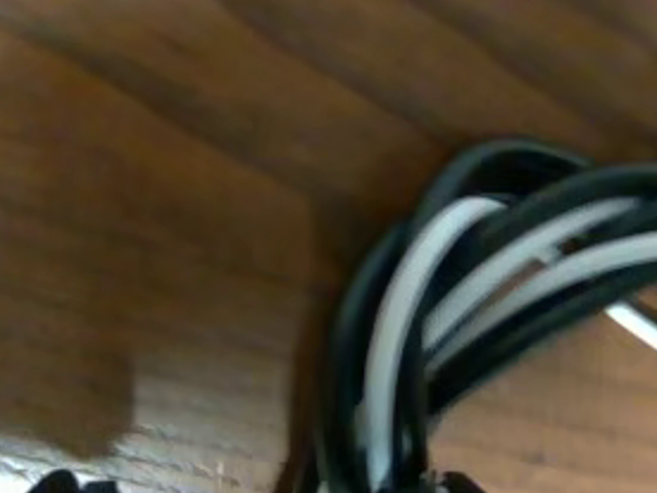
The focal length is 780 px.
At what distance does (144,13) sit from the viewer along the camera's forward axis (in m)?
0.091

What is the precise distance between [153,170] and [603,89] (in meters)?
0.063

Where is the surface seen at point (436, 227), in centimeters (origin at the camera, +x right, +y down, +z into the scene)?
(1.4, -0.2, 10.2)

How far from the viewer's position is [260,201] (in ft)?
0.330

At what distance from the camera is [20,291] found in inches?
3.73

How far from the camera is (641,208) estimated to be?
0.107m

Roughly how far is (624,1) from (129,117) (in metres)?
0.068

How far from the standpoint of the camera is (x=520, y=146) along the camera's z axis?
10.7cm

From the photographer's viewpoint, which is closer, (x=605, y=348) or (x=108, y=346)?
(x=108, y=346)

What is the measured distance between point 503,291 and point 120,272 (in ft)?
0.173

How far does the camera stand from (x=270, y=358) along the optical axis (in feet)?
0.350

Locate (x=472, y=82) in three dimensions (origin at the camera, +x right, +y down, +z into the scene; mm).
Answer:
(19, -22, 105)

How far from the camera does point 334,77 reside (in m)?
0.099

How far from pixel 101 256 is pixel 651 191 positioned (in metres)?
0.074

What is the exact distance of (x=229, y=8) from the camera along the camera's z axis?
0.093m

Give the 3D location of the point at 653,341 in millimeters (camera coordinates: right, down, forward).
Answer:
(49, 14, 122)

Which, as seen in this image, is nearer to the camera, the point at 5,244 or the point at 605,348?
the point at 5,244

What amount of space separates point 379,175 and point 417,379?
0.089ft

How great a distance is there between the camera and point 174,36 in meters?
0.092

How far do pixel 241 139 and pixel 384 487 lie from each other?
0.155ft
